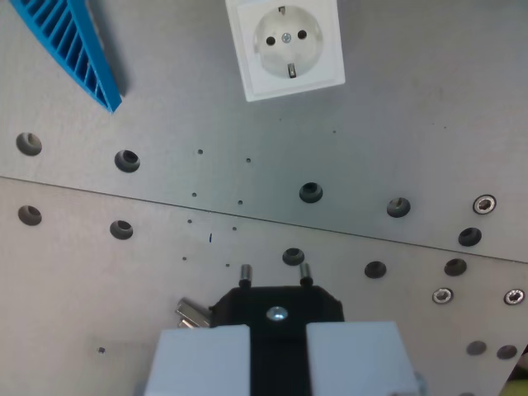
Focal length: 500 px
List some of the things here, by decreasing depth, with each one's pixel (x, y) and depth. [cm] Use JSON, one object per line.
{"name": "metal screw", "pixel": [513, 297], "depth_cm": 43.7}
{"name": "metal screw", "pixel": [441, 295], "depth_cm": 43.6}
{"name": "metal screw", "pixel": [484, 204], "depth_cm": 39.3}
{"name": "blue plastic part", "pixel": [64, 28], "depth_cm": 31.1}
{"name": "white power socket", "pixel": [282, 48], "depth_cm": 30.4}

